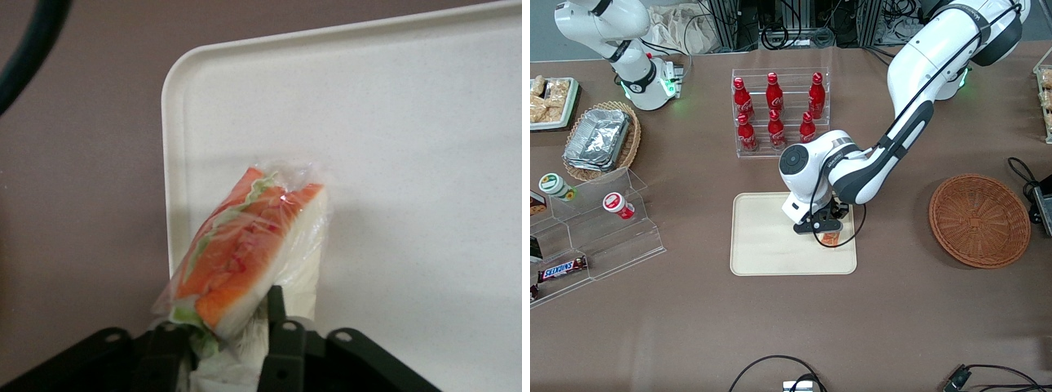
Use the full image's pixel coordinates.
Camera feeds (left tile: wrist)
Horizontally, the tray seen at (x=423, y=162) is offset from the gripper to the right.
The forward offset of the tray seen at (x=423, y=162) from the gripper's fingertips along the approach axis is 31mm.
